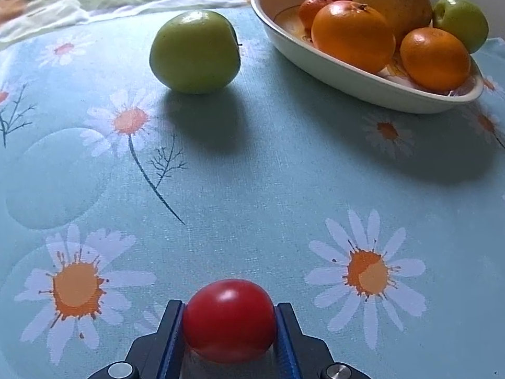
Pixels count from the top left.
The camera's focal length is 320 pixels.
(1) Would it be correct to say the green apple sits farther from the lens than the small red tomato seen at (x=229, y=320)?
Options: no | yes
Solution: yes
(2) If a ripple spread out evenly in all directions from the camera, which object would it pass first, the green apple or the small red tomato seen at (x=229, y=320)?
Options: the small red tomato | the green apple
Solution: the small red tomato
(3) After mirroring the image top-to-bottom, which would appear higher, the green apple or the small red tomato seen at (x=229, y=320)?
Options: the small red tomato | the green apple
Solution: the small red tomato
